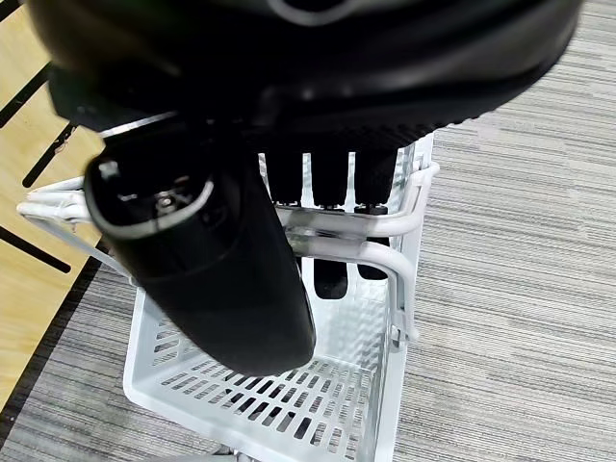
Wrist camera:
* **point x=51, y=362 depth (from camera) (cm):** 63.7
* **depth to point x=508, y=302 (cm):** 64.2
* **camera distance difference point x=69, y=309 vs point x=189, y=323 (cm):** 60.5
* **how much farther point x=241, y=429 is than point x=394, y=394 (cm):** 3.7
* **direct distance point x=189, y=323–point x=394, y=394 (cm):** 21.7
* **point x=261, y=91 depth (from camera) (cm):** 5.1
